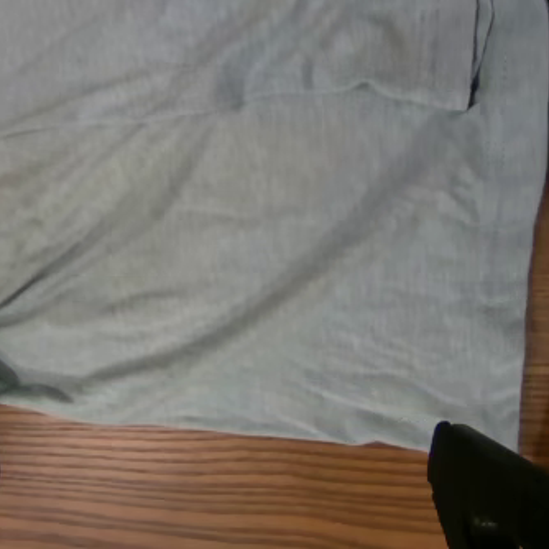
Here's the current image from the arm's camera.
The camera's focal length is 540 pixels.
how far ahead along the gripper direction is the cloth near (186, 160)
Report lengths in metres. Roughly is fine. Answer in a sentence.
The axial distance from the jaws to the cloth near (186, 160) is 0.19 m.

Is the cloth near (186, 160) to the gripper's left or to its right? Answer in a sentence.
In this image, the cloth near (186, 160) sits on the gripper's left.

